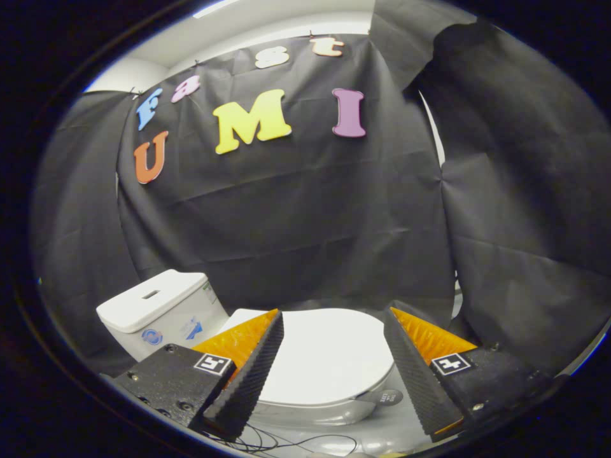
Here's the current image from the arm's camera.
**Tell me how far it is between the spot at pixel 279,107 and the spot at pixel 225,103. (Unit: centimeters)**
34.5 centimeters.

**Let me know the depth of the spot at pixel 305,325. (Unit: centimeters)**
47.4 centimeters.

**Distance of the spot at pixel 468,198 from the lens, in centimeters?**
60.1 centimeters.

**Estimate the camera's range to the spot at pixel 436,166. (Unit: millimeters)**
728 millimeters.

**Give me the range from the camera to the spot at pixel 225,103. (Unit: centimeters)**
86.1 centimeters.

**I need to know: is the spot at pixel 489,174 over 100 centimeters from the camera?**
No.

